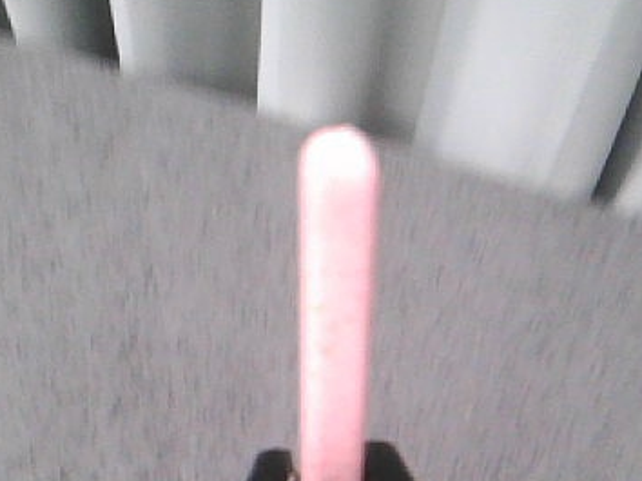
The range offset of pixel (120, 39) beyond pixel (612, 9) is 12.8 centimetres.
Out of the chopstick near (338, 329) and pixel (51, 88), closest to the camera is the chopstick near (338, 329).
The distance from pixel (158, 289) to pixel (64, 147) is 10.4 centimetres.
Pixel (158, 289) is at a depth of 40.8 centimetres.
